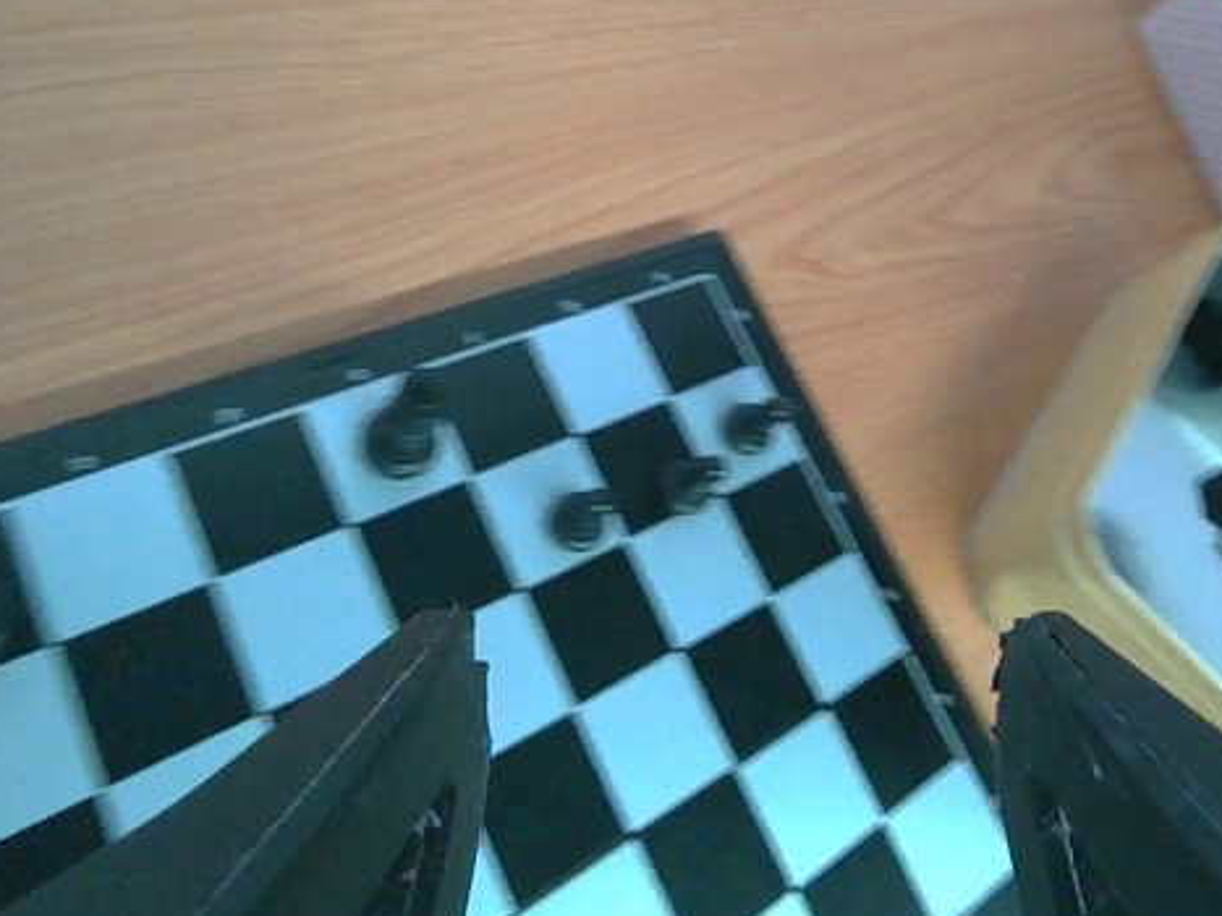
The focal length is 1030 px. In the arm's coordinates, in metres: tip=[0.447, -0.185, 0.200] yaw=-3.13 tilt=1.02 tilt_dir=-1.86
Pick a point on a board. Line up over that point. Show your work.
Board: at (741, 741)
Where the gripper would land: (408, 807)
Error right in the image ≈ 0.079 m
Error up in the image ≈ 0.017 m
Image right, in the arm's axes = (cos(yaw), sin(yaw)) = (cos(-3.13), sin(-3.13)) = (-1.000, -0.012)
Image up, in the arm's axes = (-sin(yaw), cos(yaw)) = (0.012, -1.000)
Move = error right × image right + error up × image up = 0.079 × (-1.000, -0.012) + 0.017 × (0.012, -1.000) = (-0.079, -0.018) m
Goal = tip + move = (0.447, -0.185) + (-0.079, -0.018) = (0.368, -0.203) m
Length of the move = √((-0.079)² + (-0.018)²) = 0.081 m
Already lined up (within 0.02 m)? 0.081 ≥ 0.02, so no
